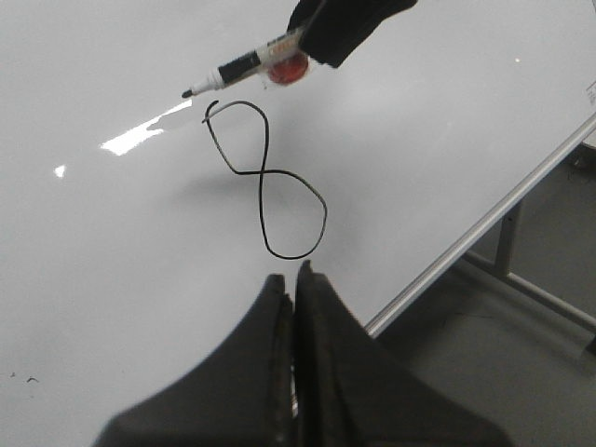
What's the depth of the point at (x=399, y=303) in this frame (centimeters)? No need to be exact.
48 cm.
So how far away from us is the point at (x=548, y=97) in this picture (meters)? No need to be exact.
0.58 m.
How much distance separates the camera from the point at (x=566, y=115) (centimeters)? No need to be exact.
60 cm.
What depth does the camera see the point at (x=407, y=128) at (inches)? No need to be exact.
19 in.
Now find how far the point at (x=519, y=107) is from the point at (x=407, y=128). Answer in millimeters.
171 mm.
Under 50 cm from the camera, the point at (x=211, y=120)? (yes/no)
Yes.
